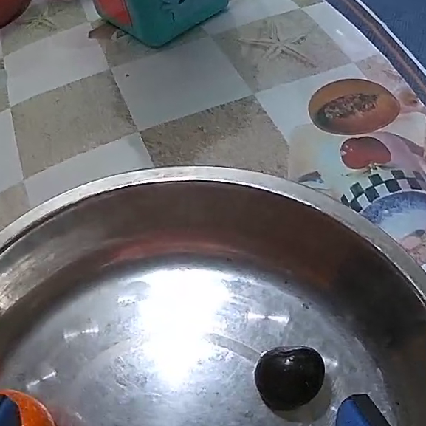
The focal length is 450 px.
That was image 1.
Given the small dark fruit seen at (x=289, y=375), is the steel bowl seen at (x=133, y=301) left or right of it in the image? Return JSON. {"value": "left"}
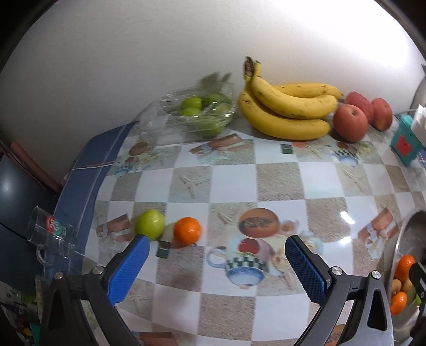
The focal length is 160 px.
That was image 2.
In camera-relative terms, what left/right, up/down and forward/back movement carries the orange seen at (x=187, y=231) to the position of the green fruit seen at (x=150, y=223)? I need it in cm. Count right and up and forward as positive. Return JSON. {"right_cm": -5.2, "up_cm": 0.5, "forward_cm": 1.2}
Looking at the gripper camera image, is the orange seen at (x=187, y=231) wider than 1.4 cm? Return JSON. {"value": true}
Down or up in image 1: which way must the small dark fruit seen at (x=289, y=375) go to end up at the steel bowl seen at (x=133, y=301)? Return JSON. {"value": "up"}
